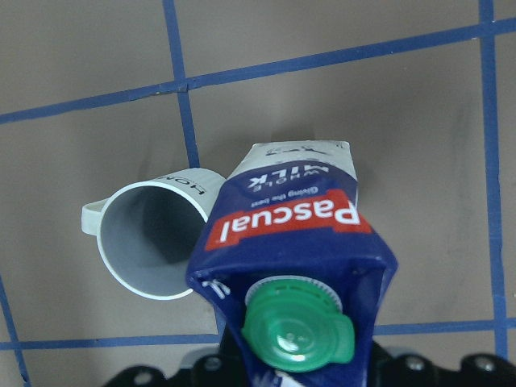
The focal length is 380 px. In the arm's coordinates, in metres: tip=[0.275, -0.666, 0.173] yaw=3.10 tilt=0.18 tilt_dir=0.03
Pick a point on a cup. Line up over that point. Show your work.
Cup: pixel (147, 226)
Spot straight below the gripper: (287, 328)
Offset right in the image ≈ -0.129 m
Offset up in the image ≈ 0.015 m
Image right, in the arm's axes = (cos(yaw), sin(yaw)) = (cos(3.10), sin(3.10)) = (-0.999, 0.042)
Image up, in the arm's axes = (-sin(yaw), cos(yaw)) = (-0.042, -0.999)
Move = offset right * image right + offset up * image up = -0.129 * (-0.999, 0.042) + 0.015 * (-0.042, -0.999) = (0.128, -0.020) m
New position = tip + move = (0.275, -0.666) + (0.128, -0.020) = (0.403, -0.686) m
Distance to move = sqrt(0.128^2 + (-0.020)^2) = 0.130 m
Lined up before the move (within 0.02 m)? 0.130 >= 0.02, so no
